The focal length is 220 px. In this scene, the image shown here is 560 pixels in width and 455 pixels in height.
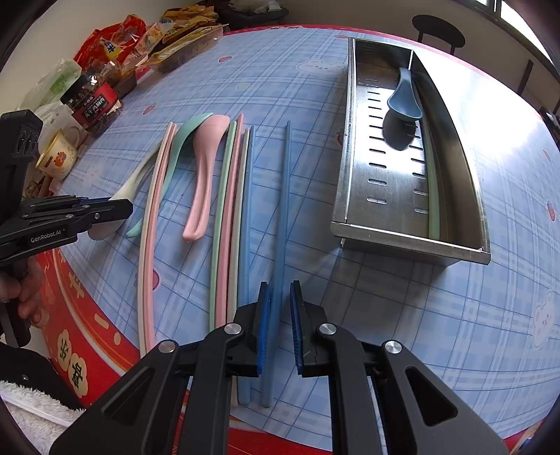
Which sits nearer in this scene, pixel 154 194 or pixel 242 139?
pixel 154 194

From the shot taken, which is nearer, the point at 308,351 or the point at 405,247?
the point at 308,351

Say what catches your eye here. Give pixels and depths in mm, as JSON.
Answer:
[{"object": "dusty-blue spoon", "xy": [404, 101], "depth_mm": 158}, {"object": "pale green chopstick", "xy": [433, 195], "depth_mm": 129}, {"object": "long blue chopstick", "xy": [286, 195], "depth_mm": 156}, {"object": "pink plastic spoon", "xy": [204, 168], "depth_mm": 171}]

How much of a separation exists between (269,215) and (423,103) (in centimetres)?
20.9

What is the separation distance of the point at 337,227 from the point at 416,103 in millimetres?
181

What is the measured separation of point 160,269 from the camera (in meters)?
0.154

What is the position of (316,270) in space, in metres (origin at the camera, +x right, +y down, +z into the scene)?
(0.024, 0.024, 0.133)

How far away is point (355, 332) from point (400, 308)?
0.107 ft

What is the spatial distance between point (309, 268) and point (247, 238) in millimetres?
47

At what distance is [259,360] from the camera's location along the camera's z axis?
6.5 centimetres

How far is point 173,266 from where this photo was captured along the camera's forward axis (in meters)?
0.153

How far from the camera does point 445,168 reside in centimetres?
13.0

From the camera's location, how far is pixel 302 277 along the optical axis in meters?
0.133

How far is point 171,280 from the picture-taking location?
5.86 inches

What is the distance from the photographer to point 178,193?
179mm

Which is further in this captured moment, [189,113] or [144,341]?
[189,113]

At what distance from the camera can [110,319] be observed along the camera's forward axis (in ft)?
0.478

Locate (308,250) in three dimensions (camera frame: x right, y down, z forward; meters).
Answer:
(0.020, 0.011, 0.139)
